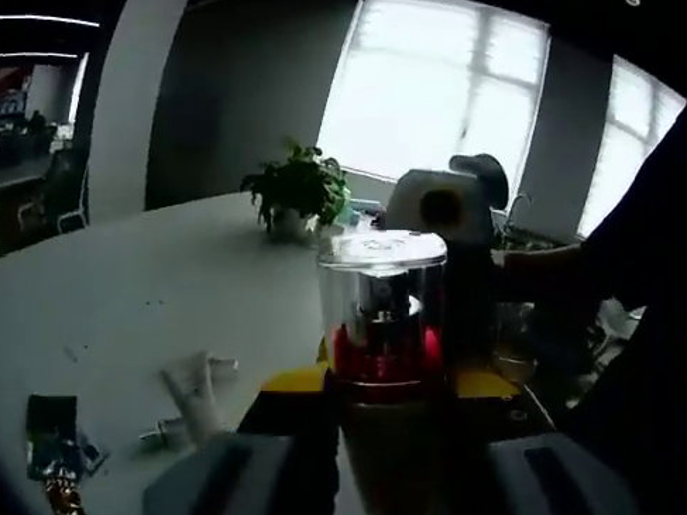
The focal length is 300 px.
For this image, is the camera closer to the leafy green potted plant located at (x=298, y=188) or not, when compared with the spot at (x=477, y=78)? Yes
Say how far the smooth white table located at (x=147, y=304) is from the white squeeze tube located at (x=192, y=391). Around 0.42 metres
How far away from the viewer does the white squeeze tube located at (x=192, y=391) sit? Around 0.26 metres
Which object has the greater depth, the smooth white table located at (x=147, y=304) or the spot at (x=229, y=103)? The spot at (x=229, y=103)
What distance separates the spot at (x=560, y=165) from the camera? Around 1.86 metres
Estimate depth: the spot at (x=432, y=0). Around 1.82 metres
